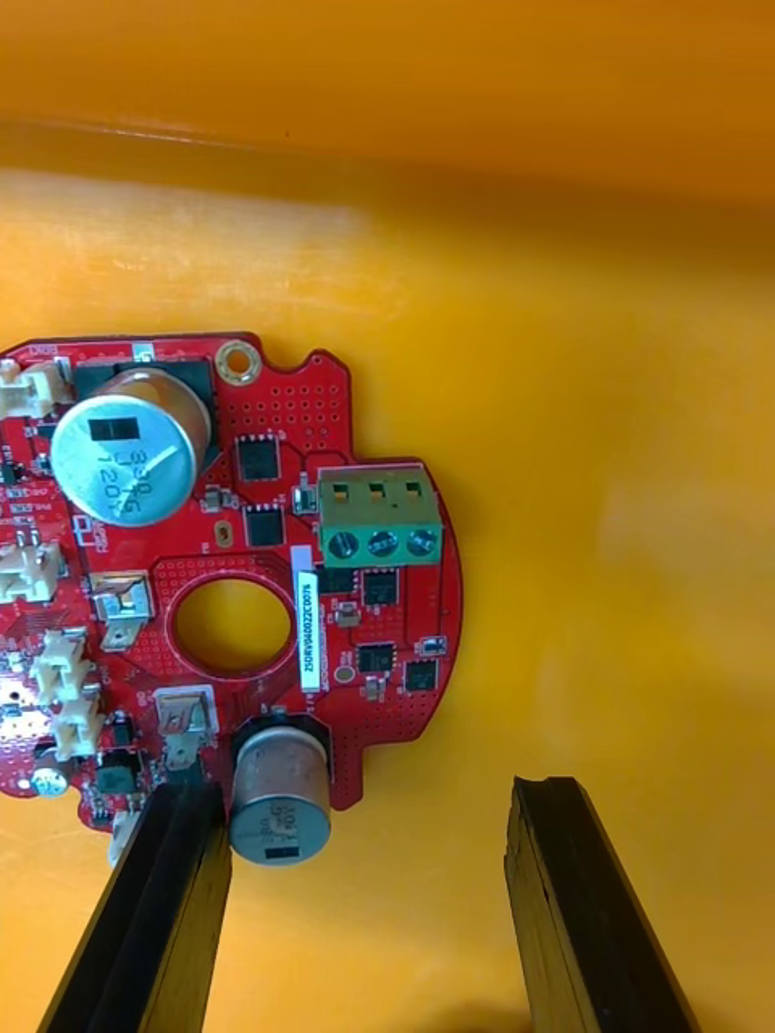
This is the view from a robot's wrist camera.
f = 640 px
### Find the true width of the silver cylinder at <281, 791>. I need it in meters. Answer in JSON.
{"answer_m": 0.015}

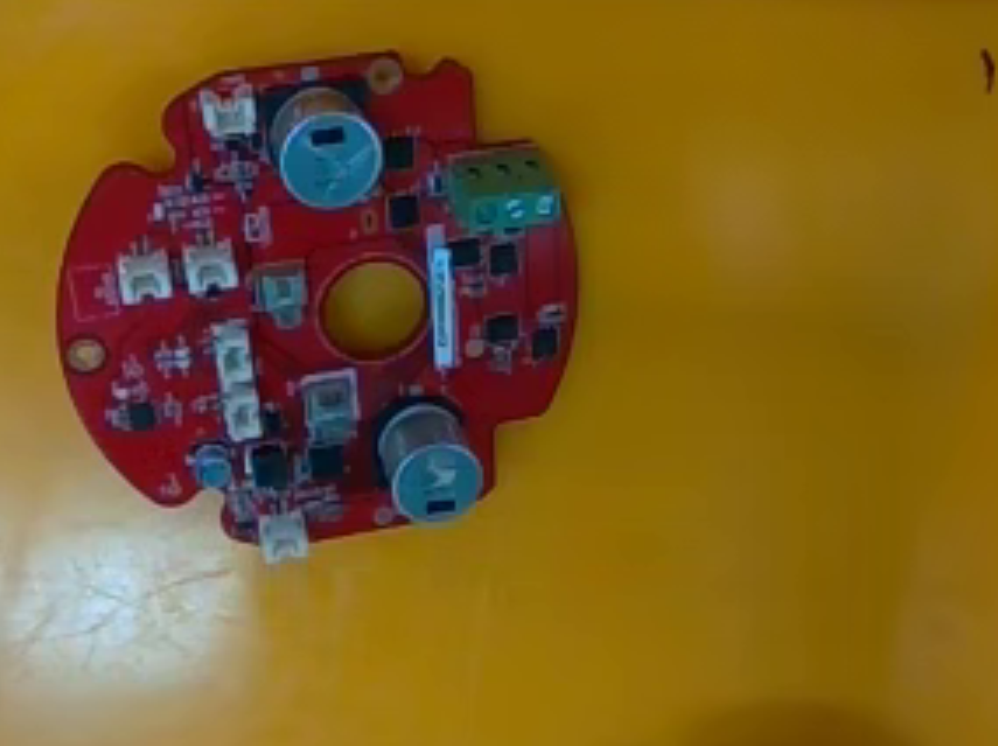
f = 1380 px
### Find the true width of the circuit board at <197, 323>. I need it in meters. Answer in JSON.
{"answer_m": 0.091}

